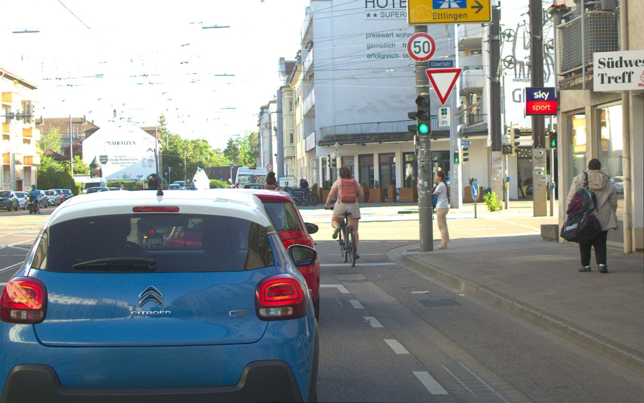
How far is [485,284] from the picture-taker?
15.4 m

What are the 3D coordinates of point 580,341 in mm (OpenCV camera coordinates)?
(2394, 1315, 10572)

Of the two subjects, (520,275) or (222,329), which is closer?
(222,329)

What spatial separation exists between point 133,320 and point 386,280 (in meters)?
13.1

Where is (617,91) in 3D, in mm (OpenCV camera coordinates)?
(4597, -1619, 17740)

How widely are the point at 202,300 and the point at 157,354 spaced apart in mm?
336

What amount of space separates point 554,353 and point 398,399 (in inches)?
92.8

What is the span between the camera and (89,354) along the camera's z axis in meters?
5.53

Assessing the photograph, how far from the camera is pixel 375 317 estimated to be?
13.2m

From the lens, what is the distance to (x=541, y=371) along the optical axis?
9200 mm

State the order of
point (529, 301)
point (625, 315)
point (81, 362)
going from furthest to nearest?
point (529, 301)
point (625, 315)
point (81, 362)

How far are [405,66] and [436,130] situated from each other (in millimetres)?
4577

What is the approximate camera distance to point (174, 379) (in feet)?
18.1

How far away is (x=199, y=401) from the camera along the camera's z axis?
5.50m

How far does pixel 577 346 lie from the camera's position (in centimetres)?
1052

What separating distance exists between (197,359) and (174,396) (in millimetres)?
205

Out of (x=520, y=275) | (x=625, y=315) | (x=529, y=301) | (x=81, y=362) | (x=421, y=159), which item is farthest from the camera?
(x=421, y=159)

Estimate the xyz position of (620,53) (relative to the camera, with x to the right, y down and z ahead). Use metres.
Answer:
(4.64, -2.20, 17.73)

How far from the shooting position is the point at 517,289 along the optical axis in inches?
579

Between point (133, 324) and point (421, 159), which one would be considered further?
point (421, 159)

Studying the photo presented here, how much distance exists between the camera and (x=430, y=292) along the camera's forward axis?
52.9ft

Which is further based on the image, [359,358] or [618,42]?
[618,42]

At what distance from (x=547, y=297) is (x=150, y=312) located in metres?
8.74
